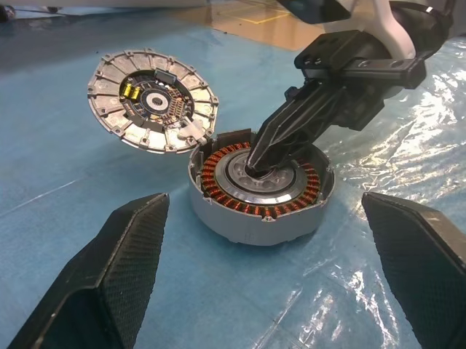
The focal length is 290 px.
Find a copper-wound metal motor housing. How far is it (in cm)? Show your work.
Position in the image: (274, 209)
Edges: (188, 173), (326, 205)
Size in the image = sqrt((326 - 188)^2 + (205 - 173)^2) = 142 px
Actual size: about 8.7 cm
Distance = focal length * actual size / size in the image = 290 * 8.7 / 142 = 17.8 cm
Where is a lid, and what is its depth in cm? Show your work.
Position in the image: (151, 99)
Edges: (95, 72), (213, 131)
Size in the image = sqrt((213 - 95)^2 + (131 - 72)^2) = 132 px
Actual size: about 8.9 cm
Distance = focal length * actual size / size in the image = 290 * 8.9 / 132 = 19.6 cm
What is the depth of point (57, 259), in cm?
17.1
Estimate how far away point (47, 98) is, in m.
0.334
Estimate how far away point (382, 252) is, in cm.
9.1
